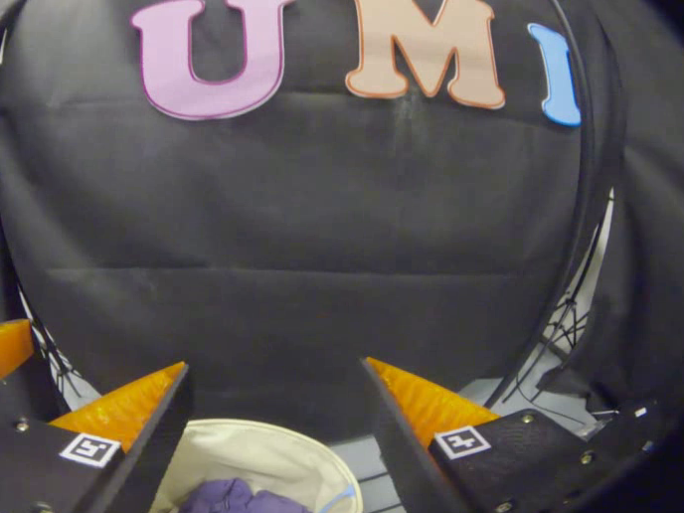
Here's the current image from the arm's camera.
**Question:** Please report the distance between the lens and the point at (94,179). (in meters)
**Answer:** 0.419 meters, roughly.

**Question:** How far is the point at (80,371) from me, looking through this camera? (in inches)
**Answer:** About 20.5 inches from the camera.

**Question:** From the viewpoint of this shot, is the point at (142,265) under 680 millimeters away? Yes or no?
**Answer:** Yes.

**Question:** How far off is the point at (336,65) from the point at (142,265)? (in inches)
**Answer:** 21.4 inches

